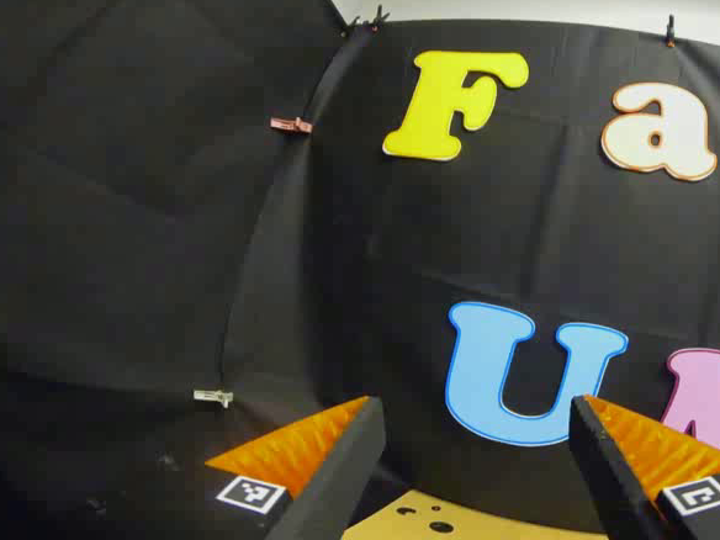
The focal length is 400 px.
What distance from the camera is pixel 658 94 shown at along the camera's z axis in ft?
1.65

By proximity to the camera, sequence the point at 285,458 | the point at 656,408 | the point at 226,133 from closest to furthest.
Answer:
the point at 285,458
the point at 656,408
the point at 226,133

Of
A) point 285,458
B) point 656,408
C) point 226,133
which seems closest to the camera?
point 285,458

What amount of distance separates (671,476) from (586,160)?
2.196 ft

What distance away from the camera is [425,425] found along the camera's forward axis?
0.77 meters

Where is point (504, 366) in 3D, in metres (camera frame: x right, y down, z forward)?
(0.250, 0.206, 0.662)

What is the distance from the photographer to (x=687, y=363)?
0.49 meters

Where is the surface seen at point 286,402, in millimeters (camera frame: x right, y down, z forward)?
(-195, 360, 903)

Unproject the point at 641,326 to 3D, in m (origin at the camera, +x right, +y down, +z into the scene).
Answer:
(0.460, 0.126, 0.536)

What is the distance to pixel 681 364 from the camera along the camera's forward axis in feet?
1.62

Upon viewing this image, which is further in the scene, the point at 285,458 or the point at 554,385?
the point at 554,385

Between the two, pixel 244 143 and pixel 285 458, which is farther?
pixel 244 143

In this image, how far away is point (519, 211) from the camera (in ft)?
2.11

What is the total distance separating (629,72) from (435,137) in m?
0.42

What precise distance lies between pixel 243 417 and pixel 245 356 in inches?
7.80

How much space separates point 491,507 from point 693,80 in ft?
3.82

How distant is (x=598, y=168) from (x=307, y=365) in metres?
0.76

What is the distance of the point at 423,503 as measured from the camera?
814 millimetres

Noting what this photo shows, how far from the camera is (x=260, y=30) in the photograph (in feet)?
2.17

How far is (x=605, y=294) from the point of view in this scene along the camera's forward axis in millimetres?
568

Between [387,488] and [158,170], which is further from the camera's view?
[387,488]

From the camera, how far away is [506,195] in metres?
0.66

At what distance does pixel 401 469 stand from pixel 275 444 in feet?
2.84
